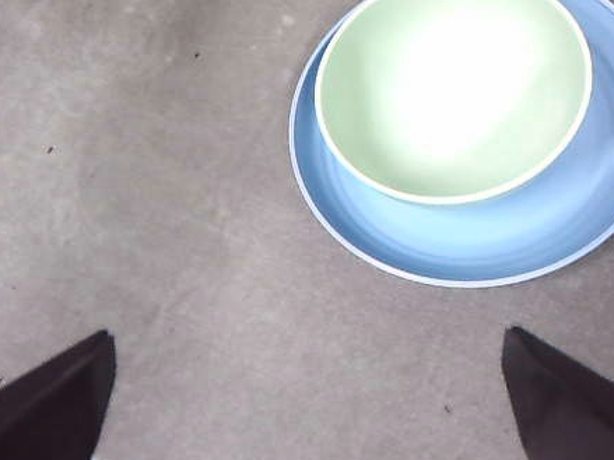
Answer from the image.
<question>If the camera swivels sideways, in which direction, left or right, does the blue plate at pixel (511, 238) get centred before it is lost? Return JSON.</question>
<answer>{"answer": "right"}</answer>
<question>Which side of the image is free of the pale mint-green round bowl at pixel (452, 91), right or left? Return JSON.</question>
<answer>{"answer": "left"}</answer>
